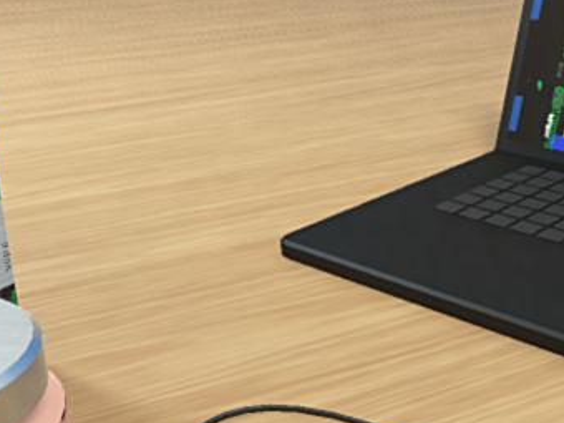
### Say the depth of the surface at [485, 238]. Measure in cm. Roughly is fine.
58 cm

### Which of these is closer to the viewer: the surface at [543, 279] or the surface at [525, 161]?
The surface at [543, 279]

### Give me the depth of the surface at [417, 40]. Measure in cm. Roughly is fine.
120 cm

